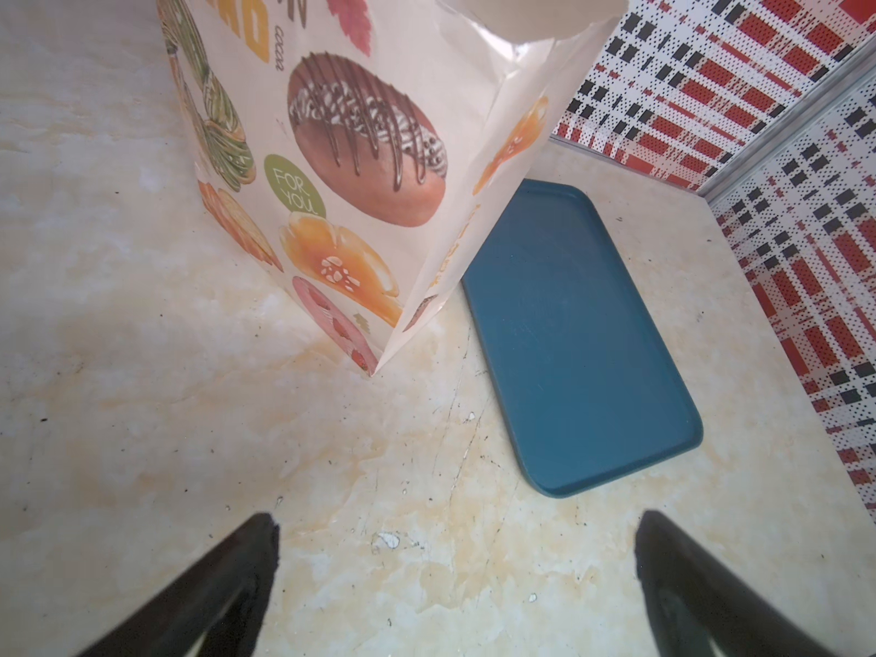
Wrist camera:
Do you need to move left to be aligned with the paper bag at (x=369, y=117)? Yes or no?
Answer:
yes
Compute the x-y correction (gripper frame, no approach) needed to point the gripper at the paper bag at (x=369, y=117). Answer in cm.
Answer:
left by 3.2 cm, then up by 9.0 cm
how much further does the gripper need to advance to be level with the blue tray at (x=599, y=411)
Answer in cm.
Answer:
25.7 cm
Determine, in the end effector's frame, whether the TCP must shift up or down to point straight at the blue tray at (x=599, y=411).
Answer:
down
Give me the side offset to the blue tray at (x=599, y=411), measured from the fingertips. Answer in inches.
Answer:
right by 6.3 in
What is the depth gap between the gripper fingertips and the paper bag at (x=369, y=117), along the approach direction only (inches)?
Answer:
4.0 in
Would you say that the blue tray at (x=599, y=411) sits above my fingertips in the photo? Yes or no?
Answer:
yes
